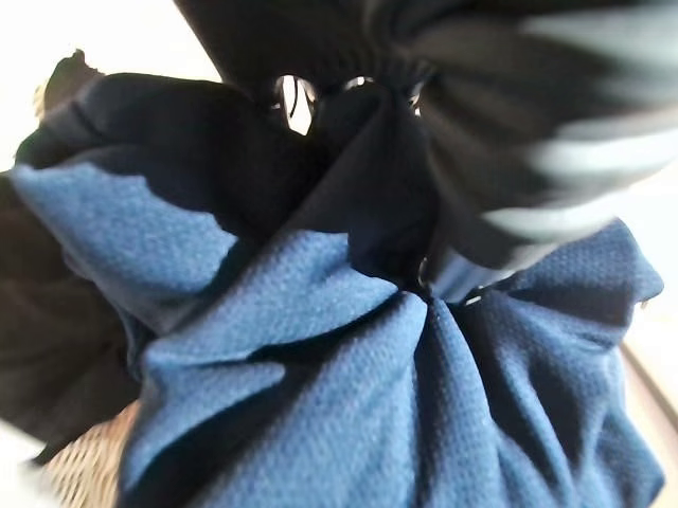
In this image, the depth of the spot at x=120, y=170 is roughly 6.7 centimeters.
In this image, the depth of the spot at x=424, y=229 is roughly 8.2 centimeters.
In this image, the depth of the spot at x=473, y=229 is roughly 6.9 centimeters.
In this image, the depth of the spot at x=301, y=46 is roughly 6.7 centimeters.
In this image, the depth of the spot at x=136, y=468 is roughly 6.2 centimeters.
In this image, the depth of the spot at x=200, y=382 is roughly 6.6 centimeters.
